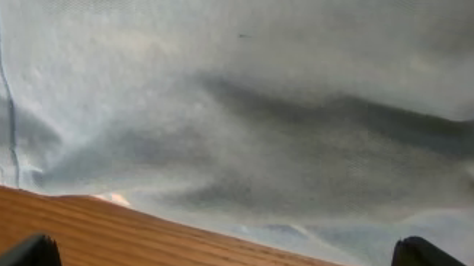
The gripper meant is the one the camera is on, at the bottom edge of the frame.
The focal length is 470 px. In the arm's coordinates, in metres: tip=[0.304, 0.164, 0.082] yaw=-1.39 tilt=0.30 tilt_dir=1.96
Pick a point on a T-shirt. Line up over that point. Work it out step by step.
T-shirt: at (239, 29)
Going straight down, the gripper lands at: (294, 81)
Offset right in the image: about -0.019 m
Offset up in the image: about 0.018 m
Image right, in the arm's axes = (cos(yaw), sin(yaw)) = (cos(-1.39), sin(-1.39)) = (0.180, -0.984)
Image up, in the arm's axes = (-sin(yaw), cos(yaw)) = (0.984, 0.180)
Move = offset right * image right + offset up * image up = -0.019 * (0.180, -0.984) + 0.018 * (0.984, 0.180) = (0.014, 0.022) m
Goal = tip + move = (0.304, 0.164) + (0.014, 0.022) = (0.318, 0.186) m
Length of the move = sqrt(0.014^2 + 0.022^2) = 0.026 m
Already lined up (within 0.02 m)? 0.026 >= 0.02, so no
